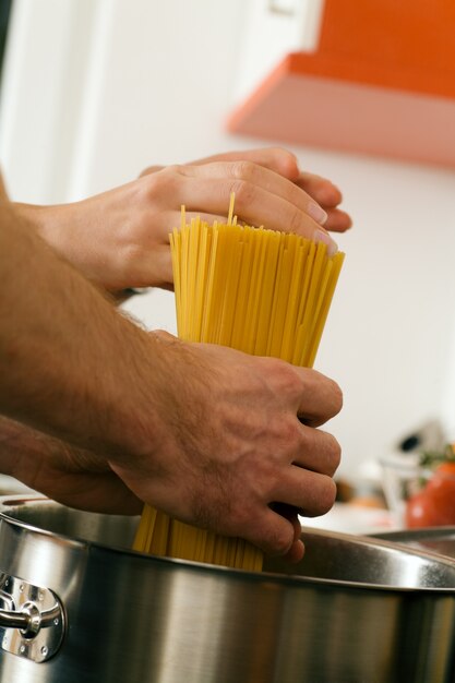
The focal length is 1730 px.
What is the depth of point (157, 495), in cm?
94.1
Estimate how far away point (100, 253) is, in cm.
126.7
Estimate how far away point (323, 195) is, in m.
1.199
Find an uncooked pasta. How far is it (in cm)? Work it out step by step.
Location: (242, 319)
Opposite edges: (190, 558), (262, 227)
Apparent size = sqrt((262 - 190)^2 + (558 - 227)^2) = 339 px
True size: about 19.5 cm
Depth = focal length * true size / apparent size = 1730 * 19.5 / 339 = 99.5 cm
